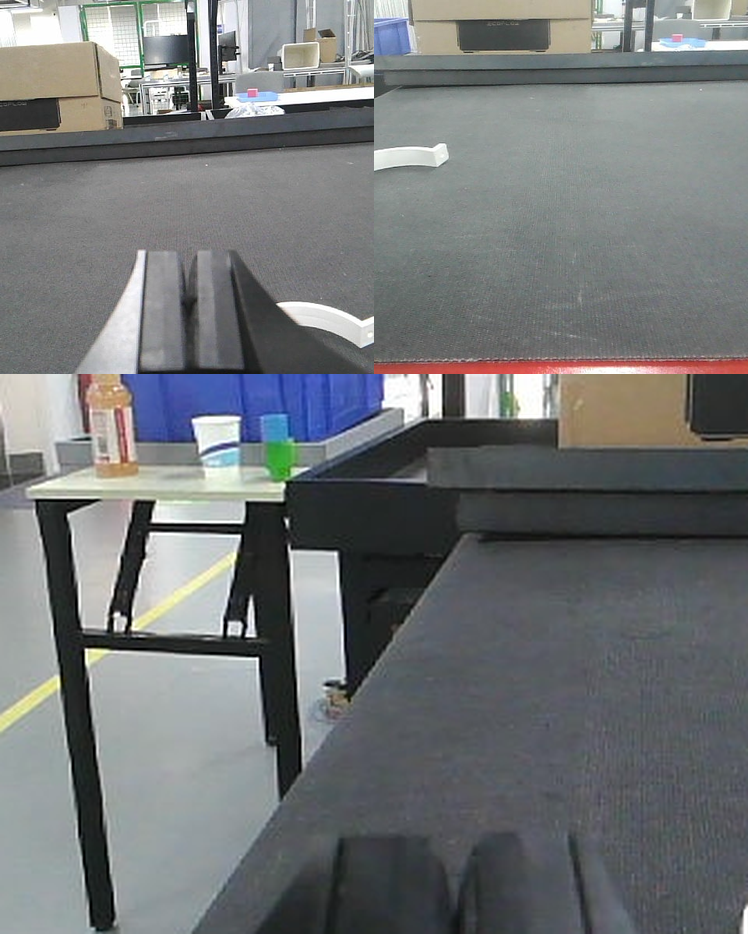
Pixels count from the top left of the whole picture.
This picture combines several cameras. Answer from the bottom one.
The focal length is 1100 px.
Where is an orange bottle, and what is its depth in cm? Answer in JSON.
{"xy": [108, 417], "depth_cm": 166.6}
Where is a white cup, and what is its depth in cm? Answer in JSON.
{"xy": [215, 439], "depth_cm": 162.8}
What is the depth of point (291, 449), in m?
1.599
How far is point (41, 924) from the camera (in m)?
1.885
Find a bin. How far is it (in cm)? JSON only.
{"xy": [249, 375], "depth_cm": 169.4}
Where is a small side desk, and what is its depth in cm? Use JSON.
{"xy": [168, 486], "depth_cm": 160.7}
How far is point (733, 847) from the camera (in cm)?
47.0
